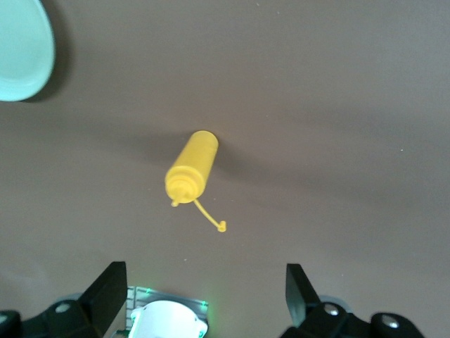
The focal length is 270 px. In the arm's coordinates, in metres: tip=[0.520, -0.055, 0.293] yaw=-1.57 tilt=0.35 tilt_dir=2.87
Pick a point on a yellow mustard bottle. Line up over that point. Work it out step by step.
Yellow mustard bottle: pixel (191, 165)
Spot straight below the gripper: (235, 125)
Offset right in the image: about -0.046 m
Offset up in the image: about -0.012 m
Image right, in the arm's axes = (cos(yaw), sin(yaw)) = (cos(-1.57), sin(-1.57)) = (0.001, -1.000)
Image up, in the arm's axes = (-sin(yaw), cos(yaw)) = (1.000, 0.001)
Move = offset right * image right + offset up * image up = -0.046 * (0.001, -1.000) + (-0.012) * (1.000, 0.001) = (-0.012, 0.046) m
Target = tip + move = (0.520, -0.055) + (-0.012, 0.046) = (0.508, -0.009) m
Length of the move = sqrt((-0.012)^2 + 0.046^2) = 0.048 m
Lined up already (within 0.02 m)? 0.048 >= 0.02, so no
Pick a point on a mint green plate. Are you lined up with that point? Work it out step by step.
Mint green plate: pixel (20, 49)
Spot straight below the gripper: (235, 125)
Offset right in the image: about -0.320 m
Offset up in the image: about 0.115 m
Image right, in the arm's axes = (cos(yaw), sin(yaw)) = (cos(-1.57), sin(-1.57)) = (0.001, -1.000)
Image up, in the arm's axes = (-sin(yaw), cos(yaw)) = (1.000, 0.001)
Move = offset right * image right + offset up * image up = -0.320 * (0.001, -1.000) + 0.115 * (1.000, 0.001) = (0.115, 0.320) m
Target = tip + move = (0.520, -0.055) + (0.115, 0.320) = (0.635, 0.265) m
Length of the move = sqrt(0.115^2 + 0.320^2) = 0.340 m
Lined up (within 0.02 m)? 0.340 >= 0.02, so no
